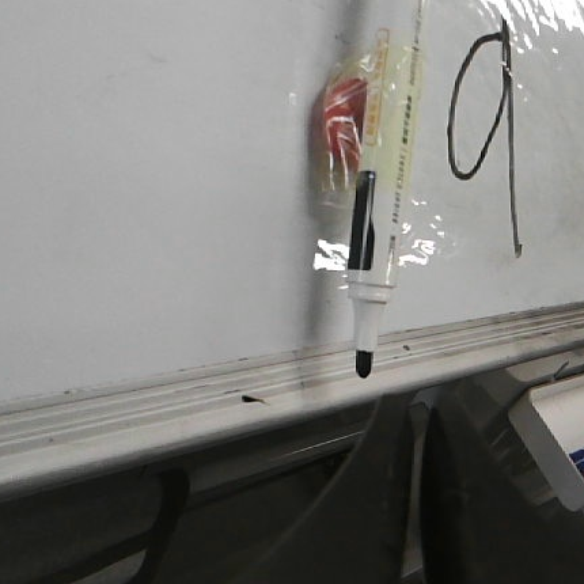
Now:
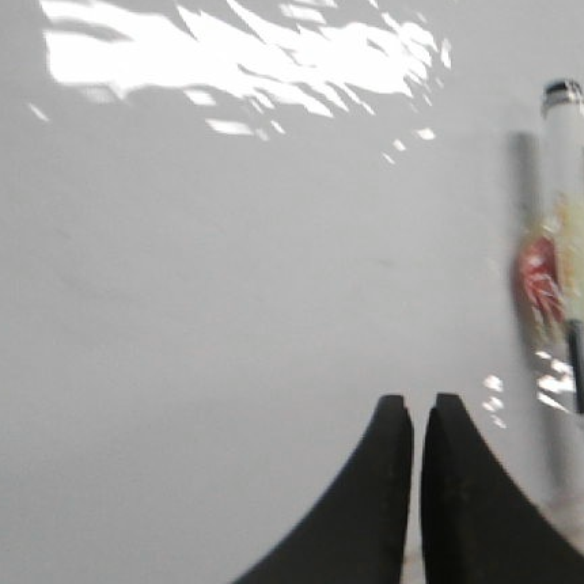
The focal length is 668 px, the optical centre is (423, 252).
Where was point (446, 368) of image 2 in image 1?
[209, 196]
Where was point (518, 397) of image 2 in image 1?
[289, 243]
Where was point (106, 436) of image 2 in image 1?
out of view
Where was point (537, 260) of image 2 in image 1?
[343, 99]
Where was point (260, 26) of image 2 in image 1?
out of view
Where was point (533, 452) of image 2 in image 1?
[294, 300]
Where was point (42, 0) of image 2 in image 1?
out of view
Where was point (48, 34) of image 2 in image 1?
out of view
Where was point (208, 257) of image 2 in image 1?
out of view
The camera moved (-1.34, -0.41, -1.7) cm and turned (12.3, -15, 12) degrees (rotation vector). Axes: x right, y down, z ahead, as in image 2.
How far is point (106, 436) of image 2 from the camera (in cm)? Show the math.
Same point in image 1: out of view, so can't triangulate
Estimated depth ≈ 16.7 cm
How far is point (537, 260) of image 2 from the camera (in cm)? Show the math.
Same point in image 1: (343, 99)
Lens distortion: small
Without the rotation = (343, 99) rotated by (-12.3, 15, -12) degrees = (504, 246)
Disparity in x = 504 − 537 = -33 px
Pixels from centre = 504 − 423 = 81 px
Depth = (focal length × move right − pixels from centre × move ahead) ÷ disparity = (668 × (-1.34) − 81 × (-1.7)) ÷ (-33) = (-895.12 − (-137.7)) ÷ (-33) = -757.42 ÷ (-33) = 23.0 cm
